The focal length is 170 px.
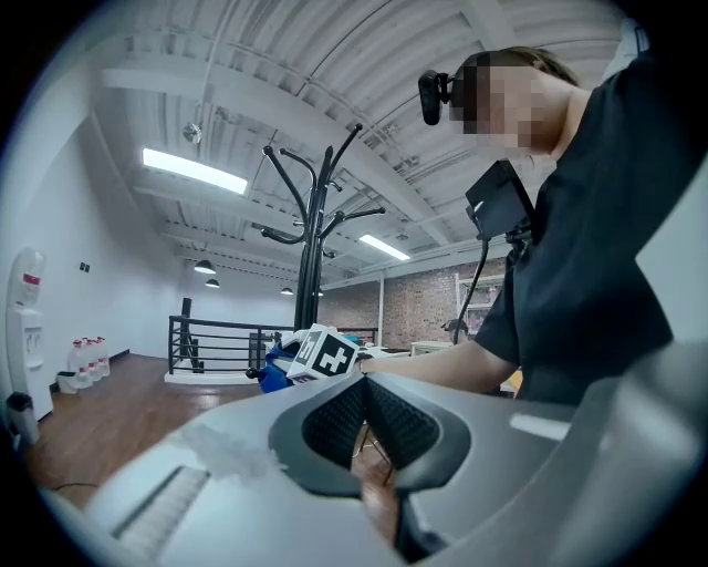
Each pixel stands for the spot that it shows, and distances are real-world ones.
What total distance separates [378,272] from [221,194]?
13.174ft

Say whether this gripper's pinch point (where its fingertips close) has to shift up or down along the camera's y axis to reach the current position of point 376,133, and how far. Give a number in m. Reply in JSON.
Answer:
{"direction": "up", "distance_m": 1.624}

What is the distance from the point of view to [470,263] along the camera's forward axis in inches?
118.69

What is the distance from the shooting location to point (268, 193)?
87.63 inches

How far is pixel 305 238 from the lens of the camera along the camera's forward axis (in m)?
0.40

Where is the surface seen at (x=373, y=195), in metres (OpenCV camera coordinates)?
(0.216, -1.368, 2.314)

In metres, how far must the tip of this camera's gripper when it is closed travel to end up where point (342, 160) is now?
1.81

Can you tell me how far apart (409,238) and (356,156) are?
2490 mm

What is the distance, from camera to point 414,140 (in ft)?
4.53

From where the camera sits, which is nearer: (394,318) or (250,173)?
(250,173)

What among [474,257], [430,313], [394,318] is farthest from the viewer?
[394,318]

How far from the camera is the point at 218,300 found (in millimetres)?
5145

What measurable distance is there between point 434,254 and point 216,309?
23.747 feet

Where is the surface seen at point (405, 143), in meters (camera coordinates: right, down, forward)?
(0.498, -1.539, 1.434)

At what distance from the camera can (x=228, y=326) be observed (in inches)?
87.46

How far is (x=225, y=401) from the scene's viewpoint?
152.1cm

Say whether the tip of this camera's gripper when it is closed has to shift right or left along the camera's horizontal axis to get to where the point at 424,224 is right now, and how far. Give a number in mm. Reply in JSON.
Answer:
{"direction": "right", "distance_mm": 992}

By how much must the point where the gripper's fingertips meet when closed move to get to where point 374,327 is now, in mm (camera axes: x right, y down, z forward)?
(415, 1050, 4346)

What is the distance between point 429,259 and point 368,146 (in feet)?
9.27

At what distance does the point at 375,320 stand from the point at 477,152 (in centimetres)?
408.3

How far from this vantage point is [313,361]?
18.8 centimetres

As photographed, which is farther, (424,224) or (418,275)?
(418,275)

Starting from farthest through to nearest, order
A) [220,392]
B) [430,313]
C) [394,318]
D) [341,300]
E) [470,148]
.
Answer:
1. [341,300]
2. [394,318]
3. [430,313]
4. [220,392]
5. [470,148]

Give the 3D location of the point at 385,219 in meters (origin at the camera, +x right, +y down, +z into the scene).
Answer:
(0.490, -1.232, 2.931)

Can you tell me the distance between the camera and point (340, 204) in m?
2.56

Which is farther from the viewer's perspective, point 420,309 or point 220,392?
point 420,309

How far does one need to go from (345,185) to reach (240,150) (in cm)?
143.5
